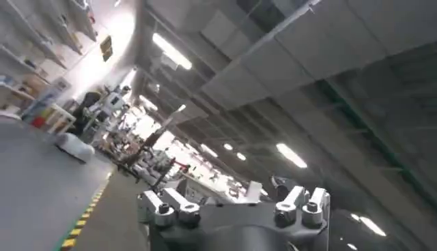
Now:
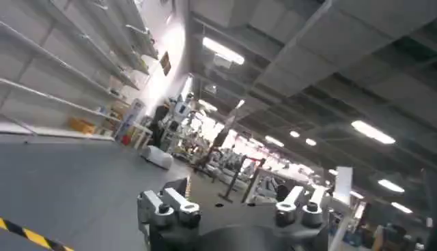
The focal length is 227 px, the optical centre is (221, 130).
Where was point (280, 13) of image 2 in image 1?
[231, 31]
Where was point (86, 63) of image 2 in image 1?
out of view
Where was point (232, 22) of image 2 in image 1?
[185, 26]
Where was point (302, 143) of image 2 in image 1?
[234, 156]
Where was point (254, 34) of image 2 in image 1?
[205, 43]
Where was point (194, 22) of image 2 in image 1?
[147, 14]
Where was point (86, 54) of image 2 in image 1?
out of view
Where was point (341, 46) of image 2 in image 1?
[276, 75]
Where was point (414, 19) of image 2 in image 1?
[330, 67]
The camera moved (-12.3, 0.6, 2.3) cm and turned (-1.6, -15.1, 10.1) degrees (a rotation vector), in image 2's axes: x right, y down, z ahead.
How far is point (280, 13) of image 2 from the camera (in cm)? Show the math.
Match in image 1: (231, 31)
Lens distortion: small
Corrected for the turn = (231, 31) rotated by (1.6, 15.1, -10.1) degrees = (274, 14)
Shift in x = 274 − 280 = -6 px, too small to triangulate
Depth ≈ 427.3 cm
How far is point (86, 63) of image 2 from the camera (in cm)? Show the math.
Match in image 1: out of view, so can't triangulate
Depth ≈ 242.3 cm
